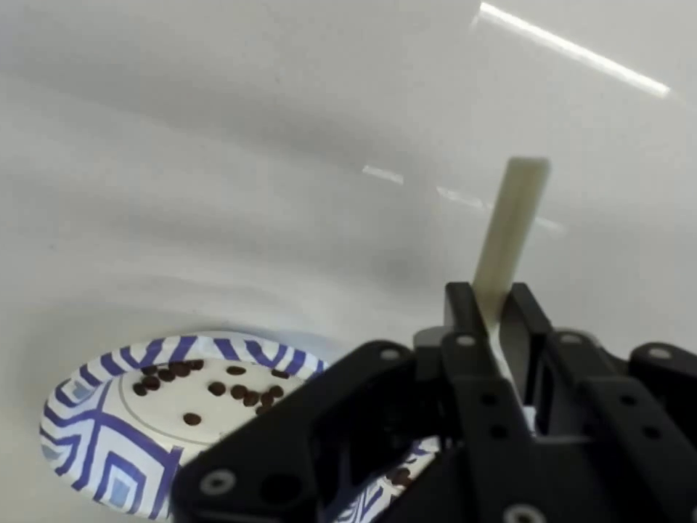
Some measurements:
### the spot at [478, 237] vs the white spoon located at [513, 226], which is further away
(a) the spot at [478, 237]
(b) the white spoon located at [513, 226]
a

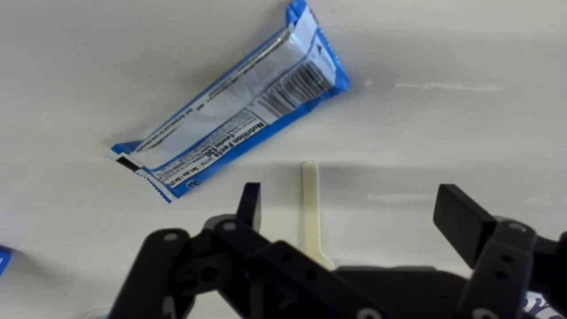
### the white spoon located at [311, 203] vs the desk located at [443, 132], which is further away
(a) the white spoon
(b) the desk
a

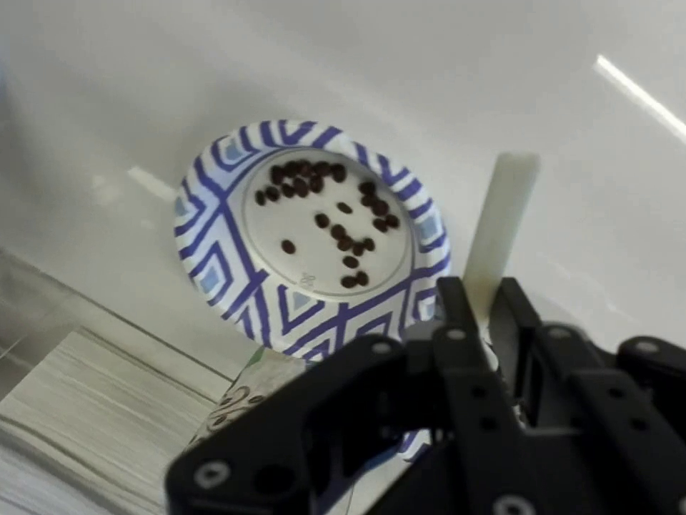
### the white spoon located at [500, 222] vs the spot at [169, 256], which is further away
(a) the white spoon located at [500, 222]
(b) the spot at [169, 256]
b

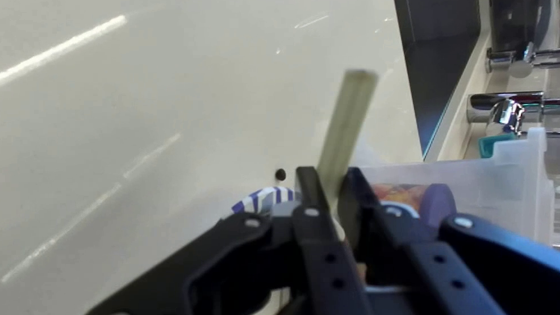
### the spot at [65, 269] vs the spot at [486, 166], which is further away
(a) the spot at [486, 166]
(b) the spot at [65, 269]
a

